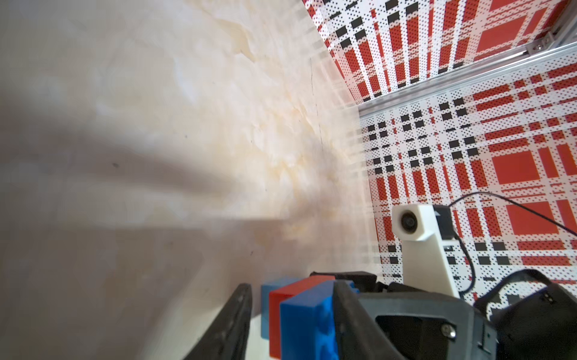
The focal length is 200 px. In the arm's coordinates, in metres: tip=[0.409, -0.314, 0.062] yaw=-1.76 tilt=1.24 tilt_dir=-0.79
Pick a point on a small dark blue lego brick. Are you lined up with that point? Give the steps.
Small dark blue lego brick: pixel (307, 321)
Where the gripper would land, going straight down: (222, 289)
Offset right in the image ≈ 0.007 m
Offset up in the image ≈ -0.012 m
Image right, in the arm's axes = (cos(yaw), sin(yaw)) = (cos(-1.76), sin(-1.76)) = (-0.188, -0.982)
Image up, in the arm's axes = (-sin(yaw), cos(yaw)) = (0.982, -0.188)
Move = offset right · image right + offset up · image up = 0.007 · (-0.188, -0.982) + (-0.012) · (0.982, -0.188) = (-0.013, -0.005) m
Goal = tip + move = (0.409, -0.314) + (-0.013, -0.005) = (0.396, -0.319) m
Length of the move = √((-0.013)² + (-0.005)²) = 0.014 m
Lined up (within 0.02 m)? 0.014 < 0.02, so yes
